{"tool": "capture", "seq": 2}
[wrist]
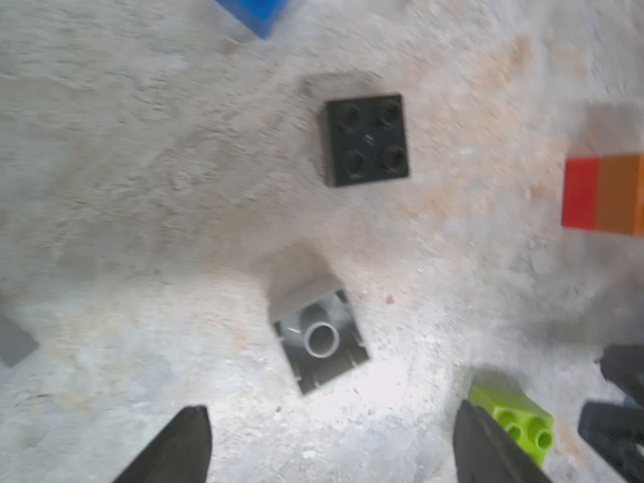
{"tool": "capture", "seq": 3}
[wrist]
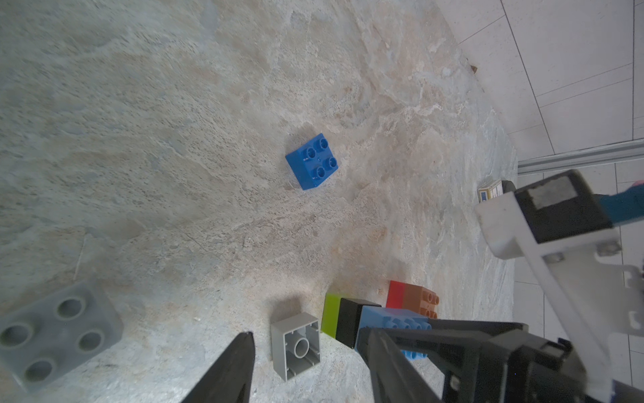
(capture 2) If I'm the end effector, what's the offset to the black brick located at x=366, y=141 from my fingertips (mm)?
right: 12 mm, up: 42 mm and forward: 76 mm

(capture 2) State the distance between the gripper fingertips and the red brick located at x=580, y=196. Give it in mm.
about 145 mm

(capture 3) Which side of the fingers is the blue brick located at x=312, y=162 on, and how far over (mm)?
left: 1 mm

